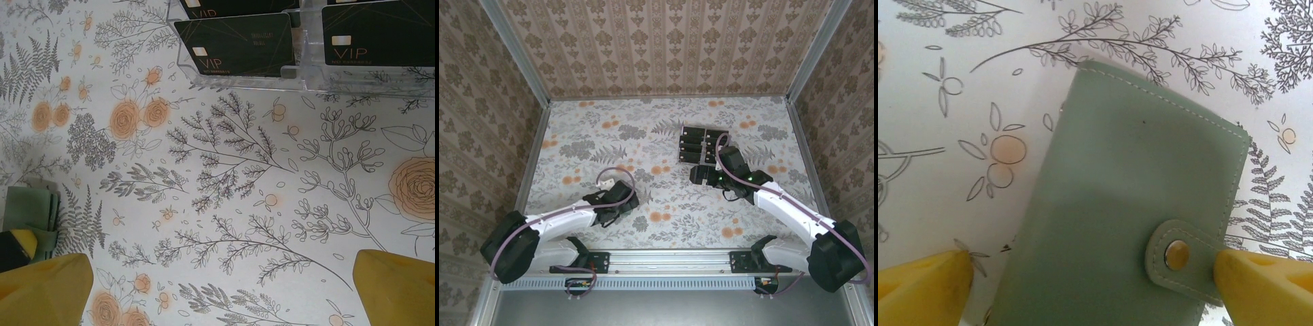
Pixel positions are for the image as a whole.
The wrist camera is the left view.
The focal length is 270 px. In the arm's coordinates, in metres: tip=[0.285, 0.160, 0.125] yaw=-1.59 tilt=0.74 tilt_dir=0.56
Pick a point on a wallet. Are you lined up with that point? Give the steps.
Wallet: at (30, 214)
Where the gripper would land if it went straight down: (290, 232)
Error right in the image ≈ -0.298 m
Error up in the image ≈ 0.013 m
Image right, in the arm's axes = (cos(yaw), sin(yaw)) = (cos(-1.59), sin(-1.59)) = (-0.019, -1.000)
Image up, in the arm's axes = (-sin(yaw), cos(yaw)) = (1.000, -0.019)
Move = error right × image right + error up × image up = -0.298 × (-0.019, -1.000) + 0.013 × (1.000, -0.019) = (0.019, 0.298) m
Target = tip + move = (0.285, 0.160) + (0.019, 0.298) = (0.304, 0.458) m
Length of the move = √(0.019² + 0.298²) = 0.299 m
Lined up (within 0.02 m)? 0.299 ≥ 0.02, so no
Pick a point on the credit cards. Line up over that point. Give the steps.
Credit cards: at (234, 44)
Where the gripper would land if it went straight down: (290, 232)
Error right in the image ≈ -0.024 m
Error up in the image ≈ 0.134 m
Image right, in the arm's axes = (cos(yaw), sin(yaw)) = (cos(-1.59), sin(-1.59)) = (-0.019, -1.000)
Image up, in the arm's axes = (-sin(yaw), cos(yaw)) = (1.000, -0.019)
Move = error right × image right + error up × image up = -0.024 × (-0.019, -1.000) + 0.134 × (1.000, -0.019) = (0.134, 0.021) m
Target = tip + move = (0.285, 0.160) + (0.134, 0.021) = (0.419, 0.181) m
Length of the move = √(0.134² + 0.021²) = 0.136 m
Lined up to begin with (within 0.02 m)? 0.136 ≥ 0.02, so no
